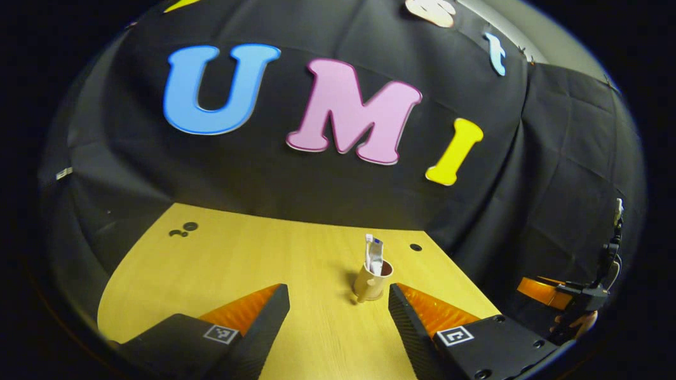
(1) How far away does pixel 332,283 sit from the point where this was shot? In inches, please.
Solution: 19.9 in.
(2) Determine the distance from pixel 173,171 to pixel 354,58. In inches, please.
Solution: 26.2 in.
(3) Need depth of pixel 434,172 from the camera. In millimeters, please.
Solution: 667 mm.
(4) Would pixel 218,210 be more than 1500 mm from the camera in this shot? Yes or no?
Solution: No.
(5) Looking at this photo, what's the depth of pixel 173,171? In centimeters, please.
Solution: 50.7 cm.
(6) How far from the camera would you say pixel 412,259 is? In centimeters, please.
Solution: 68.4 cm.
